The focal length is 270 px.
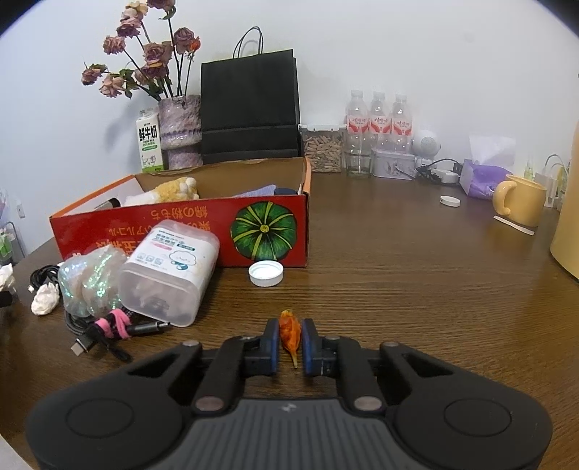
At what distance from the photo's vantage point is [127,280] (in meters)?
0.17

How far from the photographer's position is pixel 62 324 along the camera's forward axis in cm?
18.0

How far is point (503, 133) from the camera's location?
0.59 m

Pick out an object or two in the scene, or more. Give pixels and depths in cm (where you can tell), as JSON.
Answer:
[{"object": "milk carton", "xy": [149, 144], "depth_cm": 66.4}, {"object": "clear plastic tub", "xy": [169, 271]}, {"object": "black paper bag", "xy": [250, 108], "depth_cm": 58.6}, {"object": "small dried orange scrap", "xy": [289, 332]}, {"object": "red cardboard box", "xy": [202, 218], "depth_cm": 23.1}, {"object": "braided cable", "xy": [105, 325]}]

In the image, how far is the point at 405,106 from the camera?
60.1cm

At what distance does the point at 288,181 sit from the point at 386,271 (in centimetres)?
25.3

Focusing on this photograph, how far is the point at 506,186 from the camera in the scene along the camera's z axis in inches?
13.56

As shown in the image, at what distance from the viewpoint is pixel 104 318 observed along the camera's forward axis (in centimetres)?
16.0

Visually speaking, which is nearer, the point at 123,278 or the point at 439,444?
the point at 439,444

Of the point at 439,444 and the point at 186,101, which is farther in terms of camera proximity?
the point at 186,101

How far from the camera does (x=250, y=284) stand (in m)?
0.23

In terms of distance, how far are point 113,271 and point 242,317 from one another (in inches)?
4.30

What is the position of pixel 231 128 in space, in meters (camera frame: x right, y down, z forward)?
(-0.149, -0.340, 0.616)

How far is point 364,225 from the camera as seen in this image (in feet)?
1.13

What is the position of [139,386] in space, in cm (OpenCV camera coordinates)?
(-3.9, 3.2, 5.6)

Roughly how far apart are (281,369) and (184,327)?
0.08 metres

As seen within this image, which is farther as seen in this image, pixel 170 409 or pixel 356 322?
pixel 356 322

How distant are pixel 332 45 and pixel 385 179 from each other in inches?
16.53
